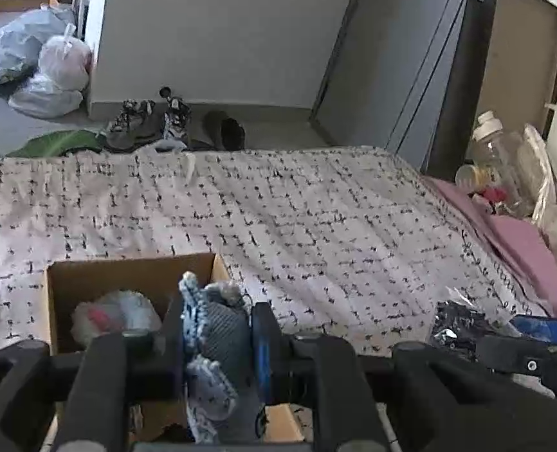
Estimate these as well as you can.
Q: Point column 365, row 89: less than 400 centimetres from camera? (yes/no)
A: Yes.
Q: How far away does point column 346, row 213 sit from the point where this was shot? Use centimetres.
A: The camera is 72.4 centimetres from point column 346, row 213.
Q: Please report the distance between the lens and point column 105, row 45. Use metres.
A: About 1.441 metres from the camera.
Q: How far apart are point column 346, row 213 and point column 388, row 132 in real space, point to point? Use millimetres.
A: I get 1039 millimetres.
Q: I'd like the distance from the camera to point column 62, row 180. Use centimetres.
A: That's 59.0 centimetres.
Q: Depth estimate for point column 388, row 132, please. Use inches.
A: Close to 65.7 inches.
